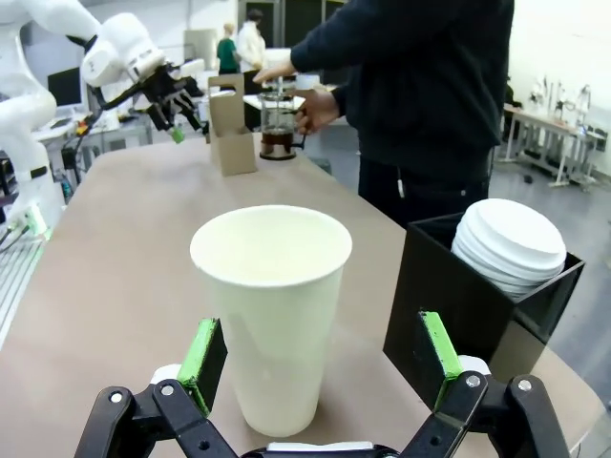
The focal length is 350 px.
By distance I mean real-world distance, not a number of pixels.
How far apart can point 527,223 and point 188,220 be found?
507 mm

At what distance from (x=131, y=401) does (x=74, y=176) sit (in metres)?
2.59

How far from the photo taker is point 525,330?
0.677 feet

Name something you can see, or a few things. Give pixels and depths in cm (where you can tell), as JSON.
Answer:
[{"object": "jug", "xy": [278, 114]}, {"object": "drink", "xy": [278, 139], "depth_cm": 87.8}, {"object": "black box", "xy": [458, 305], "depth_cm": 22.0}, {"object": "cup", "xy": [272, 316], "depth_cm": 16.8}]

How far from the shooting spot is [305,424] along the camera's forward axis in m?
0.25

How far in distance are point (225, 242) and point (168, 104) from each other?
0.60 m

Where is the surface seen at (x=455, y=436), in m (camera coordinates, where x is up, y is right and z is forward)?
(-0.049, 0.037, 0.071)

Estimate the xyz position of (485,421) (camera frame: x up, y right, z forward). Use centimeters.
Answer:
(-5.6, 5.5, 8.6)

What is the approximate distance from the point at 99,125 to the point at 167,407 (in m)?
2.49

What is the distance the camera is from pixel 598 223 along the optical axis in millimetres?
2753

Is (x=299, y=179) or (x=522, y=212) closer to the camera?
(x=522, y=212)

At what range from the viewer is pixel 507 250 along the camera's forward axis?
20.8cm

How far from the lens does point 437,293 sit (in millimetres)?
240

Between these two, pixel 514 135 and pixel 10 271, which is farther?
pixel 514 135

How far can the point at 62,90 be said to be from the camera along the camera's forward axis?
2441 mm

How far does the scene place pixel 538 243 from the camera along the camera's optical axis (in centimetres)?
20.4

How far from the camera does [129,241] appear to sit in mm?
507

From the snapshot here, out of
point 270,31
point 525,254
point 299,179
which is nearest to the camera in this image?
point 525,254
